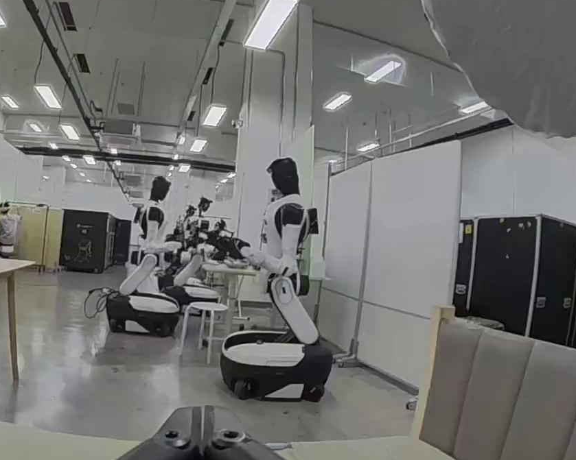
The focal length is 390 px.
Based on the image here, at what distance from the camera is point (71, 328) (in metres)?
3.305

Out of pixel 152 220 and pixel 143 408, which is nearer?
pixel 143 408

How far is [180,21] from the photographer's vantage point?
252.16 inches

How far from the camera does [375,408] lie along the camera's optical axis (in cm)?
231.7

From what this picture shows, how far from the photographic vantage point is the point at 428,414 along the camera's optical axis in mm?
981

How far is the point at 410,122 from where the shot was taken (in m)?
9.379

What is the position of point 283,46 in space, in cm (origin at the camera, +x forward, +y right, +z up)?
(613.9, 3.3, 307.2)

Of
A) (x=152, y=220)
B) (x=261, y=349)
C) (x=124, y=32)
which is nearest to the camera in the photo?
(x=261, y=349)

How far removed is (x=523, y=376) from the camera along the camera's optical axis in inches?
27.88

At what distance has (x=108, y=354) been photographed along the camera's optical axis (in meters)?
2.747

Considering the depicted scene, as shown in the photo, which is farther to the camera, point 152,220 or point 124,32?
point 124,32

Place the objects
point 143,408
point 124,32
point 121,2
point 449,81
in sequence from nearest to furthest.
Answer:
point 143,408 → point 121,2 → point 124,32 → point 449,81

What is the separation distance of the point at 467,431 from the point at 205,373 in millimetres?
2194

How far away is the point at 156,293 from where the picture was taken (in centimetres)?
367.2

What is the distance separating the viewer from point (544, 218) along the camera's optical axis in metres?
3.428

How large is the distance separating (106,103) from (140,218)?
22.473ft

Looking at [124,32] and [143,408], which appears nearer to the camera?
[143,408]

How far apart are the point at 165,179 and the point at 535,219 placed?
373.2 cm

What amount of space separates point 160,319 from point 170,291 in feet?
2.802

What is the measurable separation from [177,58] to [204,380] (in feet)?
24.176

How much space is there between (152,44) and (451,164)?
6.916 meters

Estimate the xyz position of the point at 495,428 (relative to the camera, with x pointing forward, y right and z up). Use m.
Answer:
(0.739, 0.489, -0.427)

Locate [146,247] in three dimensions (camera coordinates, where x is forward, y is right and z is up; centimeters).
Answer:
(348.6, -132.4, -15.8)
